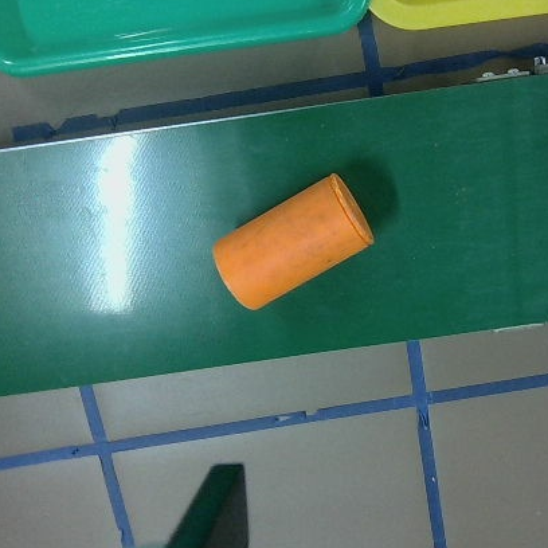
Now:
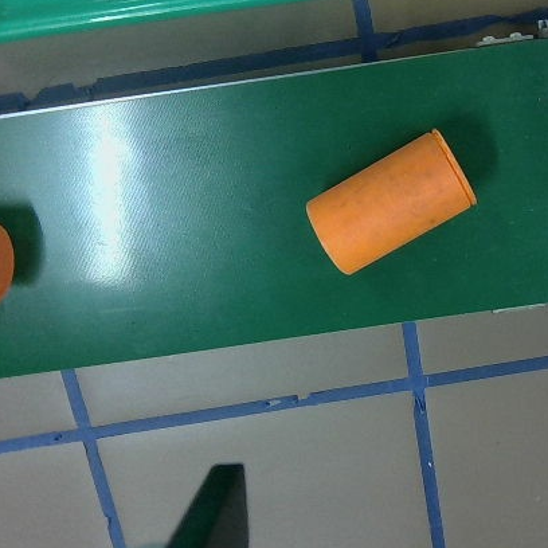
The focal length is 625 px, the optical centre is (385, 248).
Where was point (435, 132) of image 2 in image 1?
moved
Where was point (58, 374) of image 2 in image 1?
[76, 390]
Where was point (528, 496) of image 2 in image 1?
[529, 510]
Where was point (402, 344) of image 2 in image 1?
[406, 362]
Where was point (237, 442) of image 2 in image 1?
[247, 456]
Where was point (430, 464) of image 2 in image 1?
[433, 478]
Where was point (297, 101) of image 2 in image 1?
[308, 133]
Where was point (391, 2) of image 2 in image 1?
[397, 38]
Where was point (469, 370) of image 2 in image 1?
[471, 387]
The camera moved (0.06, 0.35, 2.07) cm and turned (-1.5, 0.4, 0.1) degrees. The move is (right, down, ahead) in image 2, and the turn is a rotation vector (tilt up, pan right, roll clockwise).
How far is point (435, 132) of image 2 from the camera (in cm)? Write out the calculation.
In image 1: it moved, so can't triangulate
Depth ≈ 33.2 cm
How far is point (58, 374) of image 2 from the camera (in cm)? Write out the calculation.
In image 1: (76, 390)
Lens distortion: small
With the camera's turn undone = (76, 390) rotated by (1.5, -0.4, -0.1) degrees = (73, 374)
Disparity in x = 73 - 58 = 15 px
Pixels from centre = 73 - 385 = -312 px
Depth = (focal length · move right - pixels from centre · move ahead) / disparity = (625 · 0.06 - (-312) · 2.07) / 15 = (37.5 - (-645.84)) / 15 = 683.34 / 15 = 45.6 cm
